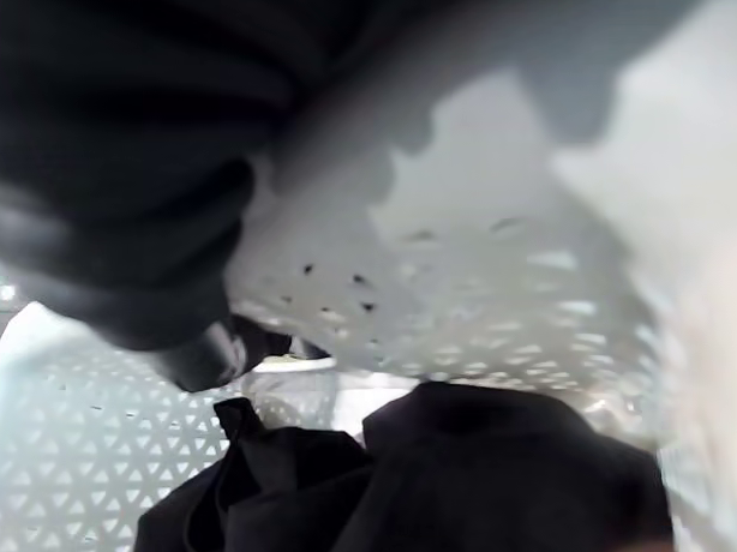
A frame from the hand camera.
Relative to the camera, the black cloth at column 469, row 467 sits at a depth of 5 inches.
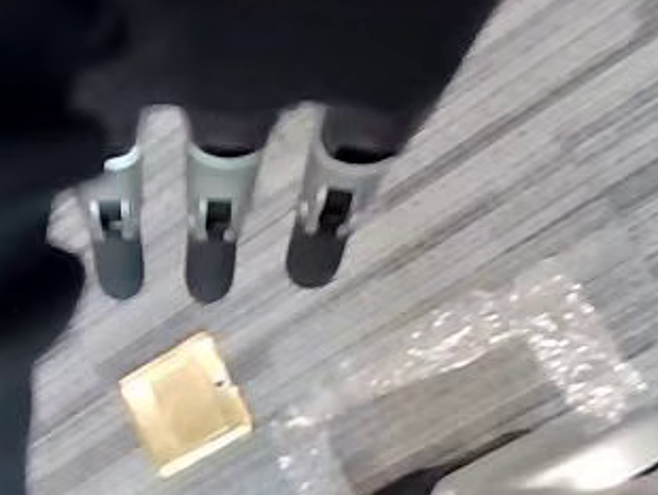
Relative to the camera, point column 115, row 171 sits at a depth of 5 inches.
